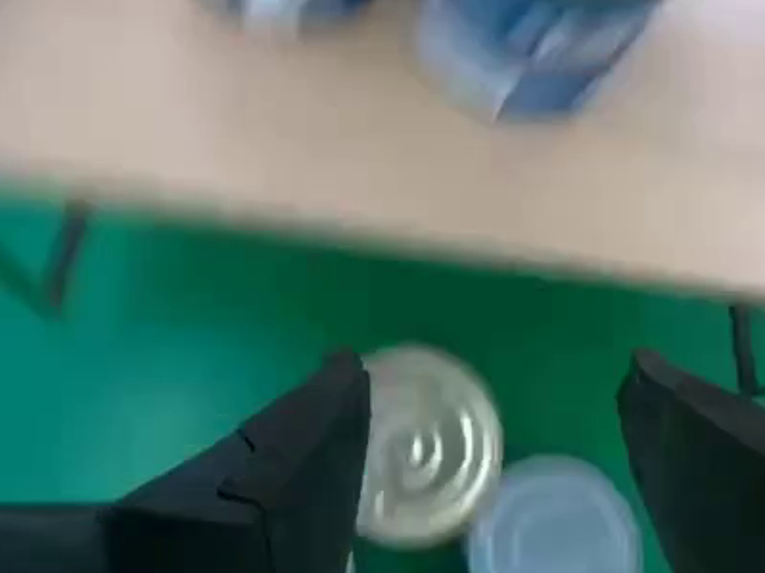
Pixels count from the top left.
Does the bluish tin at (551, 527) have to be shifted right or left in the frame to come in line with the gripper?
left
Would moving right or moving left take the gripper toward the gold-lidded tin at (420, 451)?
left
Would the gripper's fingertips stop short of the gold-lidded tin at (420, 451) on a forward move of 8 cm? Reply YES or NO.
YES
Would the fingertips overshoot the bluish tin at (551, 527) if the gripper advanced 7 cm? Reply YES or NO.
NO
